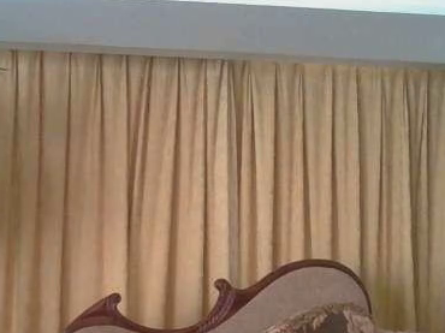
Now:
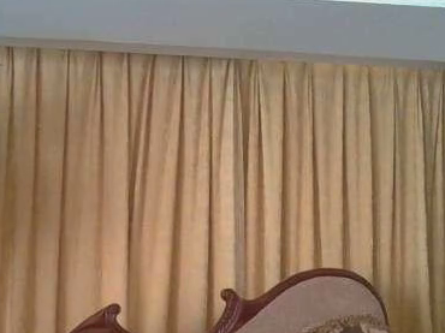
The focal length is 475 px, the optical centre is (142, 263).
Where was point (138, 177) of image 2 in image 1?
[137, 173]
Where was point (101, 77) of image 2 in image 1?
[101, 79]
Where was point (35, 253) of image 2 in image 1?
[40, 246]
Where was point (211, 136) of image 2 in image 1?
[206, 134]
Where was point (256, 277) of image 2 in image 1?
[249, 267]
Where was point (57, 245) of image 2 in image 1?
[60, 239]
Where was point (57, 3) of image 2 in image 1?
[59, 11]
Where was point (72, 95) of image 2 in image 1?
[74, 96]
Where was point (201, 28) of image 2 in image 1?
[195, 33]
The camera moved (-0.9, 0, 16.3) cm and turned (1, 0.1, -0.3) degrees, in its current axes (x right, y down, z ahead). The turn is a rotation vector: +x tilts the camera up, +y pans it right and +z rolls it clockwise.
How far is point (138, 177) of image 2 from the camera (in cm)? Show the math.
Same point in image 1: (137, 173)
Lens distortion: small
Corrected for the turn = (137, 173) rotated by (-1, -0.1, 0.3) degrees = (137, 182)
Parallax in y = 182 − 177 = 5 px, too small to triangulate
Estimated depth ≈ 282.3 cm
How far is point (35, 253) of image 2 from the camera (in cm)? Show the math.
Same point in image 1: (40, 246)
Lens distortion: small
Corrected for the turn = (40, 246) rotated by (-1, -0.1, 0.3) degrees = (39, 254)
Parallax in x = 39 − 35 = 4 px, too small to triangulate
Estimated depth ≈ 277.1 cm
